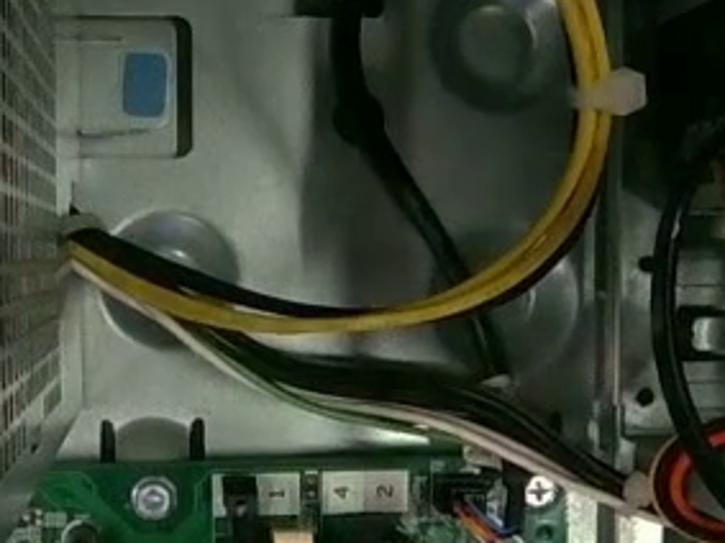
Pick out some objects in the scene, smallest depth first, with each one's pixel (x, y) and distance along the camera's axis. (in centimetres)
1. white cable tie: [621, 93], 12.3 cm
2. black cable: [142, 262], 17.0 cm
3. black cable: [359, 121], 19.8 cm

